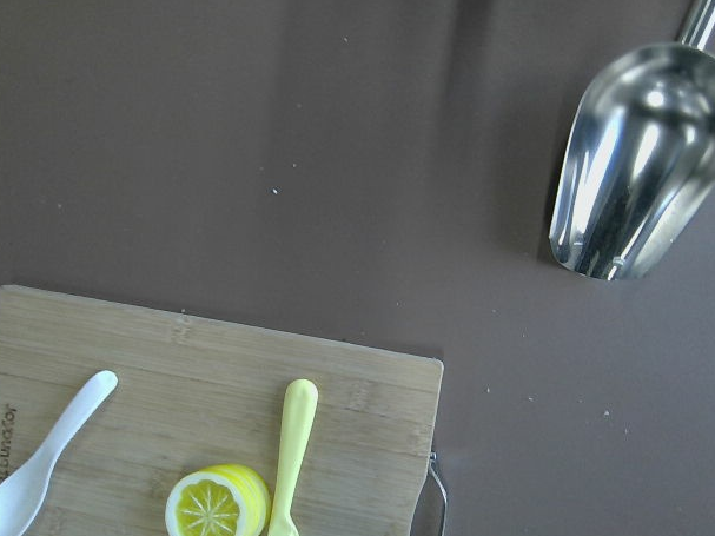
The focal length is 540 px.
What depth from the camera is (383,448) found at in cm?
37.0

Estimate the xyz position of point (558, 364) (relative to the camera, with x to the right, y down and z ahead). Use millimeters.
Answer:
(138, 66, 371)

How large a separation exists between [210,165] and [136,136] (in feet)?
0.201

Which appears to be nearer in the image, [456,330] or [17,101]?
[456,330]

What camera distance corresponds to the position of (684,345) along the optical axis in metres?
0.363

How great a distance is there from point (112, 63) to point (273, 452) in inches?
12.15

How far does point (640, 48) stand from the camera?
342 millimetres

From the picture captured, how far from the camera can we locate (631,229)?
0.348 metres

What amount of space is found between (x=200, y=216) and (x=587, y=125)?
271 millimetres

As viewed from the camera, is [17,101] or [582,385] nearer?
[582,385]

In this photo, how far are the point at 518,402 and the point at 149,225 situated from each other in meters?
0.294

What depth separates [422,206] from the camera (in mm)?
382

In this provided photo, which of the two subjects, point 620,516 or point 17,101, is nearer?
point 620,516

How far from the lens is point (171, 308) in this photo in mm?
401

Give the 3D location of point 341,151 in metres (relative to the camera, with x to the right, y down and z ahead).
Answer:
(-0.012, -0.083, 0.388)

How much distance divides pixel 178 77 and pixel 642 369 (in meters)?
0.387

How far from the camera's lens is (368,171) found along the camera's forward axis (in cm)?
38.6

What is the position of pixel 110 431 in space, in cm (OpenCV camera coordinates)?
(-17.6, 11.7, 38.9)

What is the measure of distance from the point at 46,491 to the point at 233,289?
20.0 centimetres

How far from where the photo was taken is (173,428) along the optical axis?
38.4 centimetres

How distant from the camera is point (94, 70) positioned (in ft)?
1.338
